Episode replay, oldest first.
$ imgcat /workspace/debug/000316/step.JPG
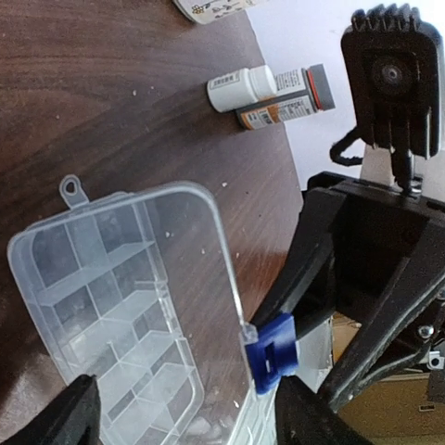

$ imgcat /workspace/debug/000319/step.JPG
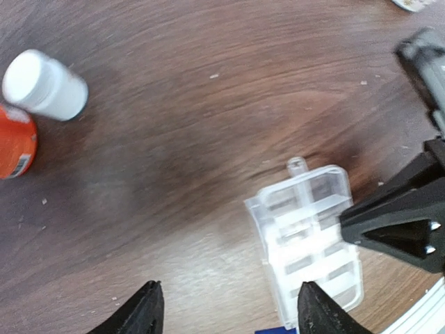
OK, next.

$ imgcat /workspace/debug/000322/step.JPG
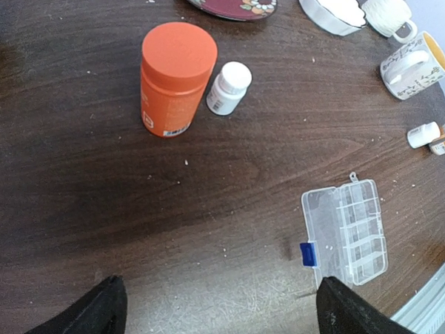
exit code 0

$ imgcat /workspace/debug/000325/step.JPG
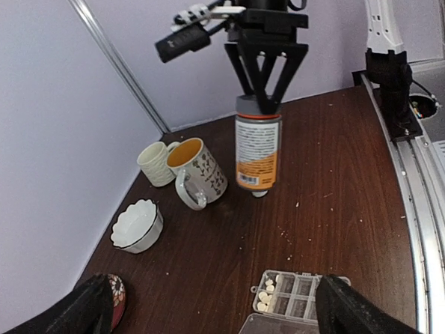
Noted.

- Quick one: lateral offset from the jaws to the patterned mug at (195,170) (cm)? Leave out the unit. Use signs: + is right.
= -3.9
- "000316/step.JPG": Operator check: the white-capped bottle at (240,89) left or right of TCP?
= right
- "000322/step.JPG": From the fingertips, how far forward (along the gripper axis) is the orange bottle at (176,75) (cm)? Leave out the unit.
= 9.4
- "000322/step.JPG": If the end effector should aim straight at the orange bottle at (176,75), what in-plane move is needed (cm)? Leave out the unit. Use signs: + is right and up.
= -2.9, +7.6
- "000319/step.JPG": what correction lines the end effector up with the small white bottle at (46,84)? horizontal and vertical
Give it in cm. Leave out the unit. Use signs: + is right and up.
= -10.2, +9.2
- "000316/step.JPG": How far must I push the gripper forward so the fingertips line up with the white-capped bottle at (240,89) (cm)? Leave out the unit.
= 22.0
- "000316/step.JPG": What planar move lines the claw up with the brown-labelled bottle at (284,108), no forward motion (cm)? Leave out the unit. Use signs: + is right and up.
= +9.9, +8.2
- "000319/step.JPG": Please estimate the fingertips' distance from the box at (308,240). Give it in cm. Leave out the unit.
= 9.9
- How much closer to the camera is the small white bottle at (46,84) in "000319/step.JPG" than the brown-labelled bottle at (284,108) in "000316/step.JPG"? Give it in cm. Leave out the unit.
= 20.1
